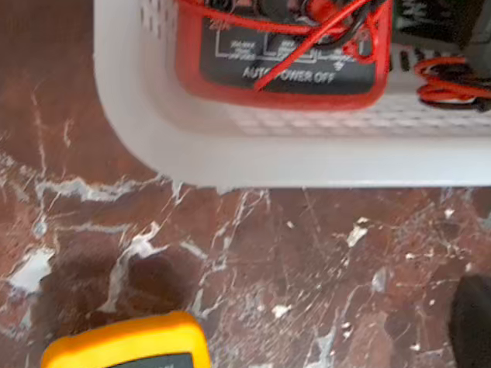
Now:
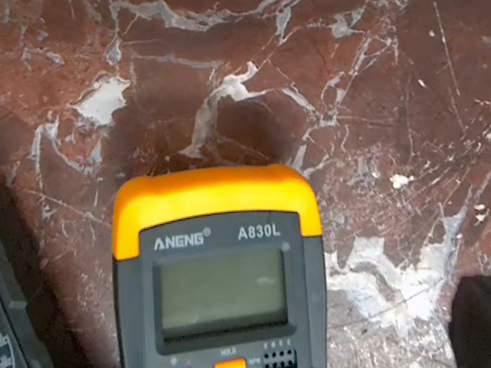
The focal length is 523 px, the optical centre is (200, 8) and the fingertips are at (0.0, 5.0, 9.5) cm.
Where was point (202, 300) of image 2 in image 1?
out of view
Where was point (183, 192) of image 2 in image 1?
[95, 348]
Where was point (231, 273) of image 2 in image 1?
out of view
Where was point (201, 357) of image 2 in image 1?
out of view
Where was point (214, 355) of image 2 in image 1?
out of view
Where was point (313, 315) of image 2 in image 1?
out of view
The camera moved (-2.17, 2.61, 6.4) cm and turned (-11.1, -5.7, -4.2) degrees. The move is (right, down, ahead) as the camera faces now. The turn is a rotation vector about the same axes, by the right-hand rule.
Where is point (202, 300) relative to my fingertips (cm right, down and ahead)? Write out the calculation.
Same point in image 1: out of view, so can't triangulate
Estimated depth ≈ 16.5 cm
Right of the camera ≈ 0.1 cm
Down from the camera ≈ 8.6 cm
From the fingertips = (right, down, depth) - fingertips = (0.1, 8.6, 16.5) - (0.0, 5.0, 9.5) = (0.1, 3.6, 7.0) cm
If I closed now, would that point be between the fingertips? no
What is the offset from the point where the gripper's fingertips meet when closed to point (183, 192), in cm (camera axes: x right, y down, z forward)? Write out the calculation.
Same point in image 1: (95, 348)
Lens distortion: small
Without the rotation = (95, 348) rotated by (11.1, 5.7, 4.2) degrees = (137, 209)
Disparity in x = 137 - 183 = -46 px
Pixels from centre = 137 - 200 = -63 px
Depth = (focal length * move right - pixels from centre * move ahead) / disparity = (523 * (-2.17) - (-63) * 6.4) / (-46) = (-1134.91 - (-403.2)) / (-46) = -731.71 / (-46) = 15.9 cm
Right of the camera ≈ -0.5 cm
Down from the camera ≈ 5.2 cm
From the fingertips = (right, down, depth) - fingertips = (-0.5, 5.2, 15.9) - (0.0, 5.0, 9.5) = (-0.5, 0.2, 6.4) cm
If I closed now, would that point be between the fingertips? no
